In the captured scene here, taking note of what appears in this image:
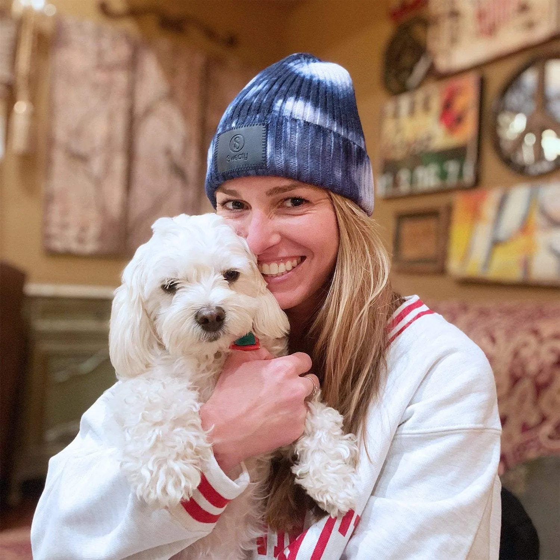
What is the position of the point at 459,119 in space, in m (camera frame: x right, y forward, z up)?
(1.07, 2.75, 0.95)

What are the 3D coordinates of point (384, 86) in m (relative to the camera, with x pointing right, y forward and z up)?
(0.75, 3.31, 1.39)

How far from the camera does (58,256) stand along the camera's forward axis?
3422 mm

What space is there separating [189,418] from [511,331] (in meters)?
1.44

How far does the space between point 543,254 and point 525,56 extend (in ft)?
3.60

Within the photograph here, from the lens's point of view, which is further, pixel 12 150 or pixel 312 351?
pixel 12 150

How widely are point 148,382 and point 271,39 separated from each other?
13.5ft

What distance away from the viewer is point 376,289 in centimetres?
102

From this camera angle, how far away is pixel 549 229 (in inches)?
89.3

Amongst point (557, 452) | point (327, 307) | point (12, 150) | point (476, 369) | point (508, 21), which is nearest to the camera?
point (476, 369)

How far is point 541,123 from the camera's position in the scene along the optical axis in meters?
2.37

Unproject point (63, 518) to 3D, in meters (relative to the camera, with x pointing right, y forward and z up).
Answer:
(-0.41, 0.87, -0.45)

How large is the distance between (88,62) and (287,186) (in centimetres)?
301

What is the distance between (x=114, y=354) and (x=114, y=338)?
0.04 metres

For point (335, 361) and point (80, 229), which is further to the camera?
point (80, 229)

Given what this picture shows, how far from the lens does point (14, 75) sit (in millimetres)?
3166

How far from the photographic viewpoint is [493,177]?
8.64 ft

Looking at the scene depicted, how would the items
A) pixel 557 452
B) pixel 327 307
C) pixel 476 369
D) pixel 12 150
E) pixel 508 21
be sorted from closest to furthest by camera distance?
pixel 476 369 < pixel 327 307 < pixel 557 452 < pixel 508 21 < pixel 12 150

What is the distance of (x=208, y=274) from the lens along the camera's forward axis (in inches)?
41.4

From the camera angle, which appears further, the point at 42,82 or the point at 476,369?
the point at 42,82

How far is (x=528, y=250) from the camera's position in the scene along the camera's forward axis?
2363 mm

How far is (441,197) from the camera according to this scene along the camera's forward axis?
2.91 m

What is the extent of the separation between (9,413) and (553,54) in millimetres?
3584
